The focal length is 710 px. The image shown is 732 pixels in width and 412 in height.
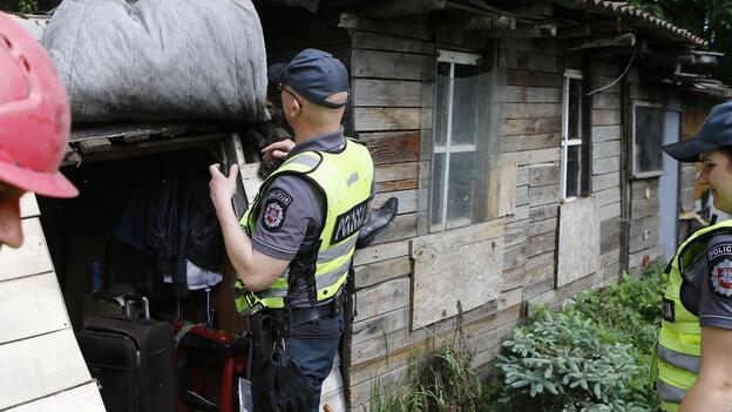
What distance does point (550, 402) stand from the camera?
5309 mm

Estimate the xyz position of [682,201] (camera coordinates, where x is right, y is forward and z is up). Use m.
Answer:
(4.33, 10.03, 0.06)

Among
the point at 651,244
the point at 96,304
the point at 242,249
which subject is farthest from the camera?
the point at 651,244

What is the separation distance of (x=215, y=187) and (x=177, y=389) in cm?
215

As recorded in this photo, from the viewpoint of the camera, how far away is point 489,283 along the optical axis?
19.3ft

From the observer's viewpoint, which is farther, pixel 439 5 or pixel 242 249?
pixel 439 5

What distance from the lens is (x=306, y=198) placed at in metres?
2.79

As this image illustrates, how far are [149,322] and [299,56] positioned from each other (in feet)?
6.96

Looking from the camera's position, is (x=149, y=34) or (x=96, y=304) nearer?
(x=149, y=34)

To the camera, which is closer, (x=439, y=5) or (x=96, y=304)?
(x=439, y=5)

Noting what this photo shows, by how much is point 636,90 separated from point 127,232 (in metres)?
6.13

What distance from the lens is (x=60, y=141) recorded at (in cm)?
103

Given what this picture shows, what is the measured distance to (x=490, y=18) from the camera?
4840 mm

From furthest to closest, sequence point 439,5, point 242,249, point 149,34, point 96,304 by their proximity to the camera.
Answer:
point 96,304 > point 439,5 > point 149,34 > point 242,249

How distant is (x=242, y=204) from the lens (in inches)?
158

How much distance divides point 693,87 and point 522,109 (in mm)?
4093

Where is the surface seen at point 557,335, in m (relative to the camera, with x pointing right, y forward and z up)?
(1.53, 5.74, -1.03)

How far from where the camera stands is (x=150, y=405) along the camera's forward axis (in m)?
4.12

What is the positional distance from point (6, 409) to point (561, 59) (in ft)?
18.7

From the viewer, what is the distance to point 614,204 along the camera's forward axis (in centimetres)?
816

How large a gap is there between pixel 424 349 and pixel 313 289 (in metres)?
2.50

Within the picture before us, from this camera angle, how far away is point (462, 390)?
5277 mm

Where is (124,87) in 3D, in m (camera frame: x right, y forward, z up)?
(-1.12, 3.27, 0.55)
